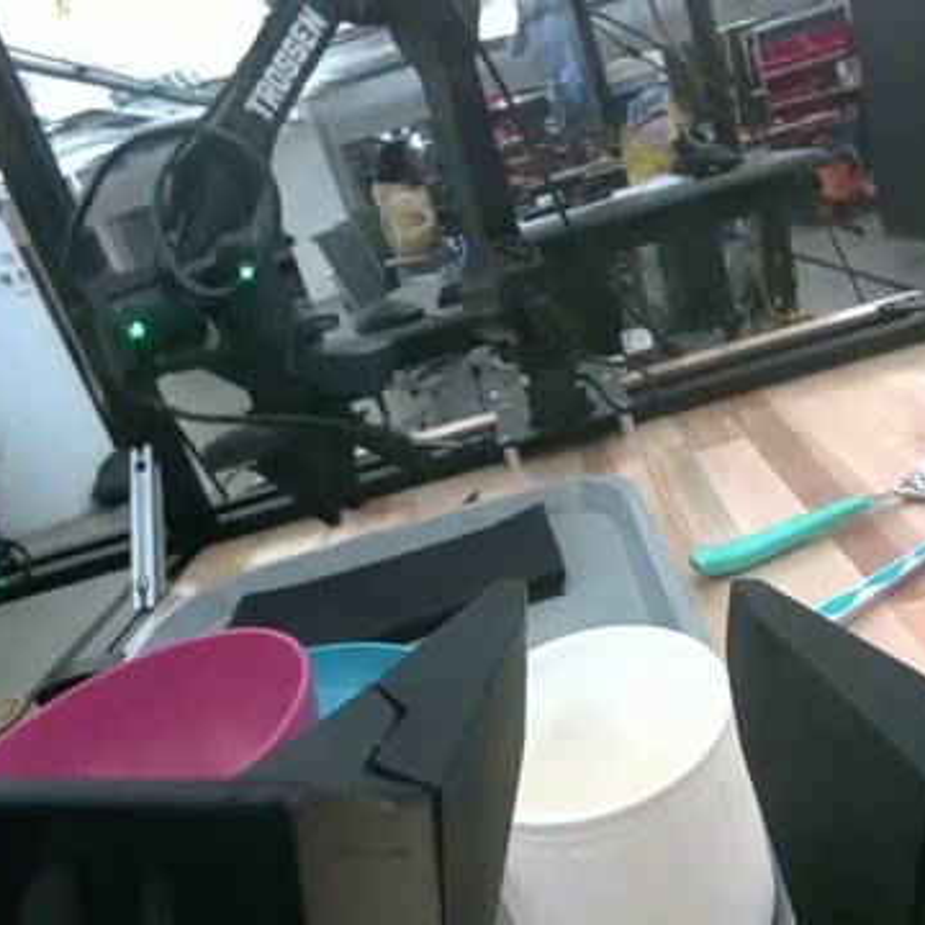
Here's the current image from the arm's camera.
The tray at <623, 576> lies ahead of the gripper tips, along the gripper axis, by 35.9 centimeters.
